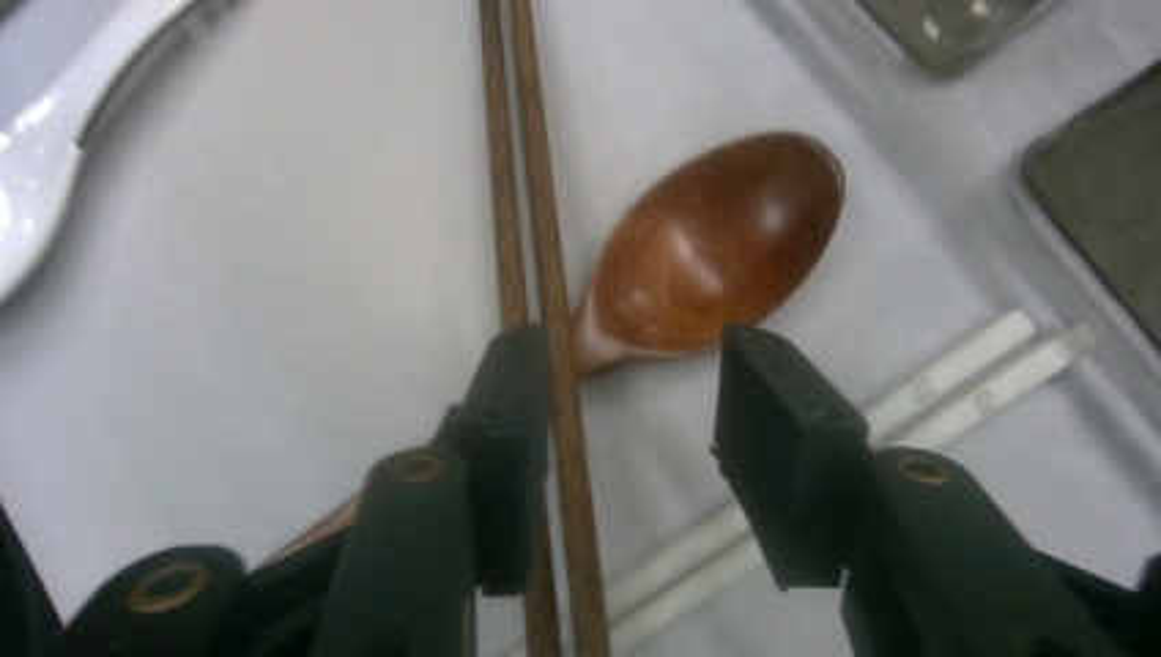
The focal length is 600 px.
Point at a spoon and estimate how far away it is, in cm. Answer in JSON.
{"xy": [718, 239], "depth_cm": 13.5}
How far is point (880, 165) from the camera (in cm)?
15.5
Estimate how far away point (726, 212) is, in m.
0.135
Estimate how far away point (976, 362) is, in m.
0.144
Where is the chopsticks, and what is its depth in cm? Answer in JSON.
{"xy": [529, 165], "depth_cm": 15.0}
